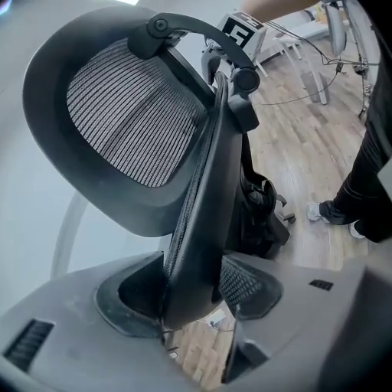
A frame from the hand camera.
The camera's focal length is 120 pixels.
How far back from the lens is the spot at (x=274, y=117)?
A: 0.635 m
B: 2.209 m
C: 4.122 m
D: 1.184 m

D

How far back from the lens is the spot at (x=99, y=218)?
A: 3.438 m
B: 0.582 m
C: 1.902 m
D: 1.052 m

D

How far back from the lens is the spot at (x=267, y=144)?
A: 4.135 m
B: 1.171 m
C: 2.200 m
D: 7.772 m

B

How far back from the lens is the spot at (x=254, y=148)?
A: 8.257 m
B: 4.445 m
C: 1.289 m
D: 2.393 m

C

